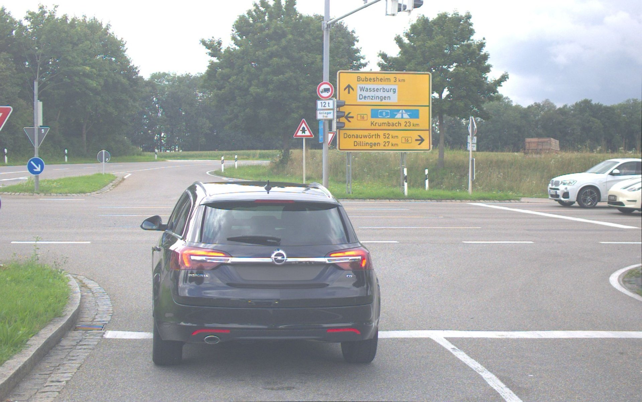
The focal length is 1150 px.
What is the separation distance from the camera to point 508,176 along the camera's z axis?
181 ft

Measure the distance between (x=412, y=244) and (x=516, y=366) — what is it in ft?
43.0

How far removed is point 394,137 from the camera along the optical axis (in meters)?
40.6

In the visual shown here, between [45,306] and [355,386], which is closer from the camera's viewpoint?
[355,386]

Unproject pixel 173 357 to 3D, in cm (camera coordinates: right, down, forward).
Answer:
(-110, 120, 867)

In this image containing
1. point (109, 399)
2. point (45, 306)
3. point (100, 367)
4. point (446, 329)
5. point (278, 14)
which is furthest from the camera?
point (278, 14)

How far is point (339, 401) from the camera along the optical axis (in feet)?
26.4

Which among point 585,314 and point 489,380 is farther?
point 585,314

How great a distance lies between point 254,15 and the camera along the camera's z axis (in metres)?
71.5

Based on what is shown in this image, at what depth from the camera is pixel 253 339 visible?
27.5 feet

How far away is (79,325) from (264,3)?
202 feet

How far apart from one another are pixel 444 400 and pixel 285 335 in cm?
123

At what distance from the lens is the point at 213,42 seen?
70.8 meters

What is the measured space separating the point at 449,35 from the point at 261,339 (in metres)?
49.5

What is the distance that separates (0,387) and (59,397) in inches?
18.1

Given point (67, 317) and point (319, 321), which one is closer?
point (319, 321)

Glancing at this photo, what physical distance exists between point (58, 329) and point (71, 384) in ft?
7.26

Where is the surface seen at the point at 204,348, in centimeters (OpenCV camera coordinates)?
(-93, 122, 929)

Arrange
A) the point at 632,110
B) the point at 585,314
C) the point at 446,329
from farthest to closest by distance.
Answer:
1. the point at 632,110
2. the point at 585,314
3. the point at 446,329

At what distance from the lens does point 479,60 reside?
5663 cm

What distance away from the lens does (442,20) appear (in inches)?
2262

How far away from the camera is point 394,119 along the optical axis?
40520 mm

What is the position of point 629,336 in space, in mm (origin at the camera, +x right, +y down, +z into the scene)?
(3080, 1379, 11378)
